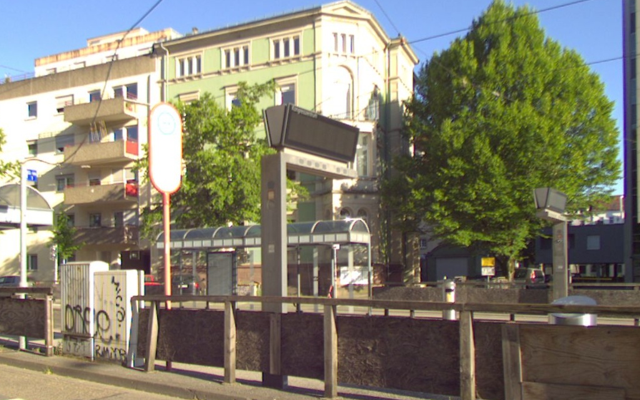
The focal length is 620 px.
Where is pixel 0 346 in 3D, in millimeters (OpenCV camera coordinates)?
(-5876, 2599, 10643)

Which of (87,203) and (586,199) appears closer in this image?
(586,199)

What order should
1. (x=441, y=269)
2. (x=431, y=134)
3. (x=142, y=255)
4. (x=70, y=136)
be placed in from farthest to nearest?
(x=441, y=269) → (x=142, y=255) → (x=70, y=136) → (x=431, y=134)

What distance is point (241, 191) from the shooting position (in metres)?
33.4

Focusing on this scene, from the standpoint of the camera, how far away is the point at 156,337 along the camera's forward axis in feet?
26.0

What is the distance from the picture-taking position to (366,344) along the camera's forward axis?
20.5 feet

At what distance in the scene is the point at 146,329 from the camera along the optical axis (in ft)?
26.8

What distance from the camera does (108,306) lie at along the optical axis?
27.9 ft

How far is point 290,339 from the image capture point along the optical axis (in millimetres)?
6795

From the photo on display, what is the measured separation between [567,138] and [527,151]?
4983 millimetres

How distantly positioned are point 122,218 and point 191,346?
35.3 m

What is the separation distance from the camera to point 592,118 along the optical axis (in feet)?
110

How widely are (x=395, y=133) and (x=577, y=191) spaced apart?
12154 millimetres

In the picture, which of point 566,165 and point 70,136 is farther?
point 70,136

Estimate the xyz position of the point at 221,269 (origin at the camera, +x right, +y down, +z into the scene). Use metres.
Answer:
(-3.65, 2.47, 22.71)

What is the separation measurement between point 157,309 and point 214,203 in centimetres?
2208

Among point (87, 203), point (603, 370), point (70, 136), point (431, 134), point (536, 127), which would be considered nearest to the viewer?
point (603, 370)

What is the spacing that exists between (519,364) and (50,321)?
6891mm

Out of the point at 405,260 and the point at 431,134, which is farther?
the point at 405,260

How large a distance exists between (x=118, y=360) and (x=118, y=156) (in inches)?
1309

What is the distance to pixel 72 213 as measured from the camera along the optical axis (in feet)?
138

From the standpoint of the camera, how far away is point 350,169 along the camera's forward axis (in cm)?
843

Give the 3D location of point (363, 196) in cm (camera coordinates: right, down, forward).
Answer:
(229, -17, 3561)
